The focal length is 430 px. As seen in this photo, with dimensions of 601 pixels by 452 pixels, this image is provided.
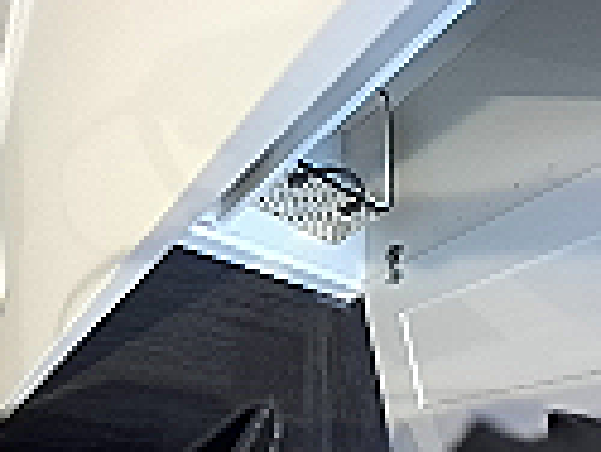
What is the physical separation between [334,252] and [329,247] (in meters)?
0.018

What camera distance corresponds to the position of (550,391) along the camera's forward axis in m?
0.618

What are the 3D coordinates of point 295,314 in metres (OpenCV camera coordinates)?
(-0.010, 0.204, 0.984)

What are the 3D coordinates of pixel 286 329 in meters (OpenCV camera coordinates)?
(-0.031, 0.229, 0.951)

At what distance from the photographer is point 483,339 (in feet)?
2.405

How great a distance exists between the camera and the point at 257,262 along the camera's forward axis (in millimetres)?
961

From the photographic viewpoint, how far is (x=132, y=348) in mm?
756

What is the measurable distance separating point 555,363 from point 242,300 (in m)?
0.593

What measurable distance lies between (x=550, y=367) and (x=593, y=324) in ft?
0.302

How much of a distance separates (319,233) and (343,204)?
0.296 ft

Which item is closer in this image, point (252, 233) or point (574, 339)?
point (574, 339)

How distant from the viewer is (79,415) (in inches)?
26.37

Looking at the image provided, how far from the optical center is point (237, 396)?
0.821 metres

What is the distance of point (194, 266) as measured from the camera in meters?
0.894

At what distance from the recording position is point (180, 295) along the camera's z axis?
84.8cm

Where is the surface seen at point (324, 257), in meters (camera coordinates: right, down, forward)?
(0.058, 0.074, 1.014)

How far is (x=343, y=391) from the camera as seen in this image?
37.90 inches

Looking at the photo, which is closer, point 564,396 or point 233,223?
point 564,396

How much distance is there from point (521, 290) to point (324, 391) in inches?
18.56

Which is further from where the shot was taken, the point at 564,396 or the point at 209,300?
the point at 209,300

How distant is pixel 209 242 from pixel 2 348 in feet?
1.344
